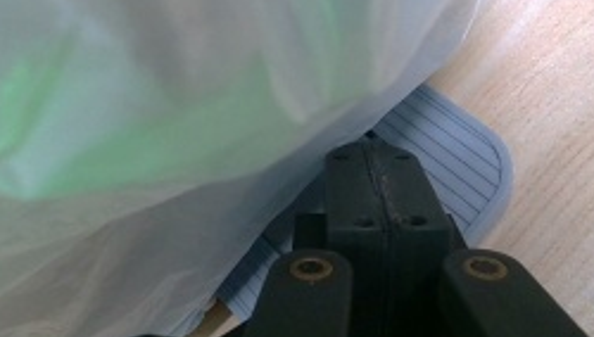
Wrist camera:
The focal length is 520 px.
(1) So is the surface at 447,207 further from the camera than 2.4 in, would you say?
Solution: Yes
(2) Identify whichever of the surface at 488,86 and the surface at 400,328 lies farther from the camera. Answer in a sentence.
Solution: From the camera's viewpoint, the farther of the surface at 488,86 and the surface at 400,328 is the surface at 488,86.
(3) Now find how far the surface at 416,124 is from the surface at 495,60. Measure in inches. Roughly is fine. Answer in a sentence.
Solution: The Euclidean distance from the surface at 495,60 to the surface at 416,124 measures 1 in.
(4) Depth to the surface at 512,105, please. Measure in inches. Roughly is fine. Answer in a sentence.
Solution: The z-distance from the camera to the surface at 512,105 is 5 in.
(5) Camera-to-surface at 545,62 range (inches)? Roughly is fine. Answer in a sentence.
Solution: In camera coordinates, the surface at 545,62 has a depth of 5 in.
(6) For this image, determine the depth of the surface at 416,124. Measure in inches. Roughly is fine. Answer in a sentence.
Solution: Seen from the camera, the surface at 416,124 lies at a depth of 5 in.
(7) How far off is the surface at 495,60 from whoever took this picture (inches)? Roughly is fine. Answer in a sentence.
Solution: The camera sees the surface at 495,60 at a depth of 5 in.
